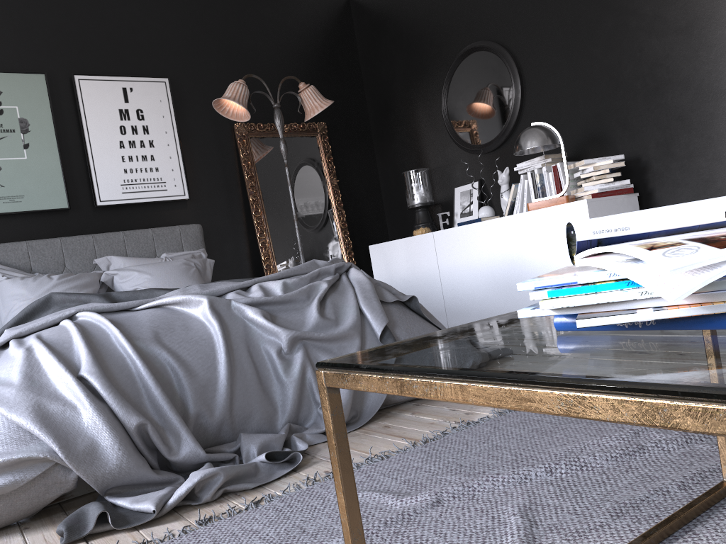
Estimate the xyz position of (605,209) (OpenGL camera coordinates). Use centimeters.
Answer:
(155, 48, -401)

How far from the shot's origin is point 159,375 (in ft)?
8.18

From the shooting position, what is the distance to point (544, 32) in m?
4.74

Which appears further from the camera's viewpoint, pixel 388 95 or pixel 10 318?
pixel 388 95

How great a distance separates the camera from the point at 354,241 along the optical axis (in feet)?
21.1

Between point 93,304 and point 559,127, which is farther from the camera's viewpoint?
point 559,127

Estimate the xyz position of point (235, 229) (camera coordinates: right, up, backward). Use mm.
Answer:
(-1165, 505, -5724)

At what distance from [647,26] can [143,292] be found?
3.54m

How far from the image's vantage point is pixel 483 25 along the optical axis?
17.1ft

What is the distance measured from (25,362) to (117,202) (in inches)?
119

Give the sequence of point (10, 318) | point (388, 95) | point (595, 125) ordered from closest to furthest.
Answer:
point (10, 318)
point (595, 125)
point (388, 95)

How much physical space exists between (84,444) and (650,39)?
13.3ft

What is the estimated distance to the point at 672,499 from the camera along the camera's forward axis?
154cm

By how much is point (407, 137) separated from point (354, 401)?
12.8ft

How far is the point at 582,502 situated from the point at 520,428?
28.7 inches

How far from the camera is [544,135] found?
4139 mm

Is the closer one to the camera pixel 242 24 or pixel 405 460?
pixel 405 460

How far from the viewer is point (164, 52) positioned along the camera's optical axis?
5.48m

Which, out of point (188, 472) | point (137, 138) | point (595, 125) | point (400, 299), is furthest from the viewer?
point (137, 138)

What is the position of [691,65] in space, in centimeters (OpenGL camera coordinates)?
(204, 136, -390)

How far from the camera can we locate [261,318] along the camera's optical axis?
2.78 meters

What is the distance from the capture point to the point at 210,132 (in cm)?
566

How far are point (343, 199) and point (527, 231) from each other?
253 cm
